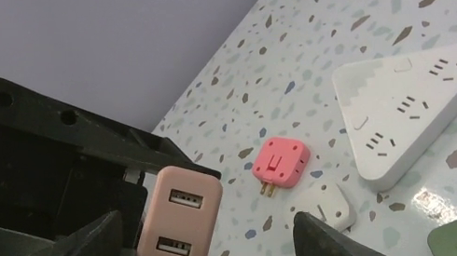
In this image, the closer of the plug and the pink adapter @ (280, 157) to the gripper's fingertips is the plug.
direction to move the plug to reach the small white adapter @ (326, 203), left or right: right
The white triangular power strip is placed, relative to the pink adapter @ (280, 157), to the right in this shot.
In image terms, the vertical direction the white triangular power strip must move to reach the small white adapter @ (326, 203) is down.
